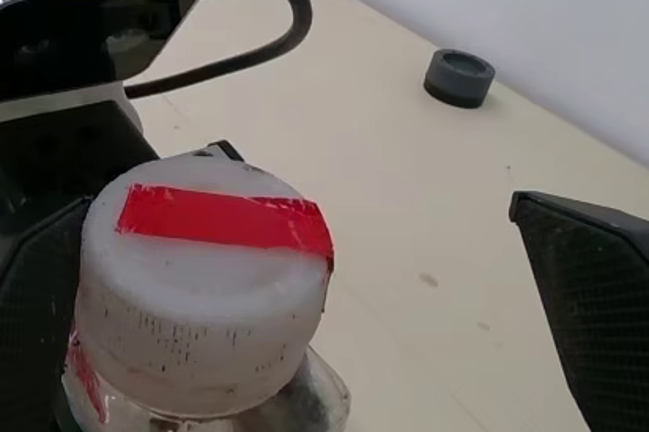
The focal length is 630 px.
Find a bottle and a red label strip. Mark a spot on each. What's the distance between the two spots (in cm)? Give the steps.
Bottle: at (207, 404), depth ~ 9.6 cm
Red label strip: at (161, 212), depth ~ 10.0 cm
Difference in the image plane ~ 3.0 cm
Depth difference = 10.0 - 9.6 = 0.4 cm
Total distance = sqrt(difference in the image plane**2 + depth difference**2) = sqrt(3.0**2 + 0.4**2) = 3.0 cm
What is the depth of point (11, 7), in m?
0.10
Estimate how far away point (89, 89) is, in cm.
15.2
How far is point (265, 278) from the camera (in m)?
0.09
